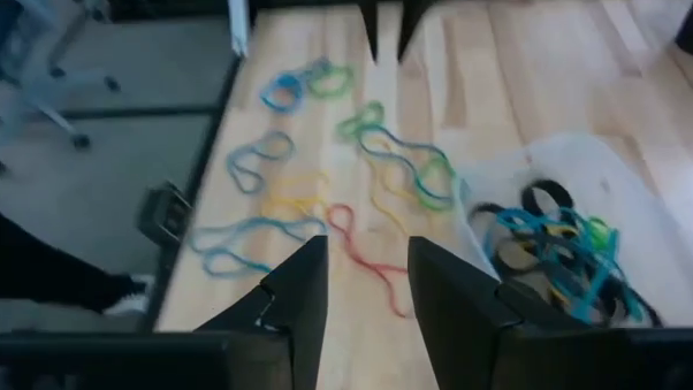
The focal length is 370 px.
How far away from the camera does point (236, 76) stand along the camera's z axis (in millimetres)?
549

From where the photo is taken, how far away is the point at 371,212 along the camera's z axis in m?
0.40

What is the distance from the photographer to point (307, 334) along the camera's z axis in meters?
0.07

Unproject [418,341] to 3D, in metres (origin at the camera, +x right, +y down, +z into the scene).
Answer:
(0.062, 0.127, 0.327)

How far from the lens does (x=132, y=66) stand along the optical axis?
6.507 feet

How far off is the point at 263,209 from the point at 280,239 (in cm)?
4.4

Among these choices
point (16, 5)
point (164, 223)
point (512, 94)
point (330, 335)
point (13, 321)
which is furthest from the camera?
point (16, 5)

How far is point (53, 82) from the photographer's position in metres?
1.83

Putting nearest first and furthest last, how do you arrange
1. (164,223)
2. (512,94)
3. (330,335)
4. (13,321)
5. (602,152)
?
1. (330,335)
2. (164,223)
3. (602,152)
4. (512,94)
5. (13,321)

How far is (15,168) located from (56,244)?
56.1 centimetres

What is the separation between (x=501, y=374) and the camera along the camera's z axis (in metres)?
0.06

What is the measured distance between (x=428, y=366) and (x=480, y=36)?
0.46m

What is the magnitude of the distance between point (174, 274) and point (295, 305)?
365mm

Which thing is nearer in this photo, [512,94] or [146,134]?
[512,94]

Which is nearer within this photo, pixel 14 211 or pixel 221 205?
pixel 221 205

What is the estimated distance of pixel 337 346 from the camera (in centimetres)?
33.1

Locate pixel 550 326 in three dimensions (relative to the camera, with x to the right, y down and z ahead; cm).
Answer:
(3.3, 2.1, 6.1)

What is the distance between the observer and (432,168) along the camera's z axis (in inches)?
16.70

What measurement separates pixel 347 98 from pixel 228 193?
0.652 feet

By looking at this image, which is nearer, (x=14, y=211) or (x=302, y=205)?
(x=302, y=205)

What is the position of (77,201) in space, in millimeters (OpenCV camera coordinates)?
(-1106, 29, 1514)

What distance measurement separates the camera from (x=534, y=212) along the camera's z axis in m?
0.35

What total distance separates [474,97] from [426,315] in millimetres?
438
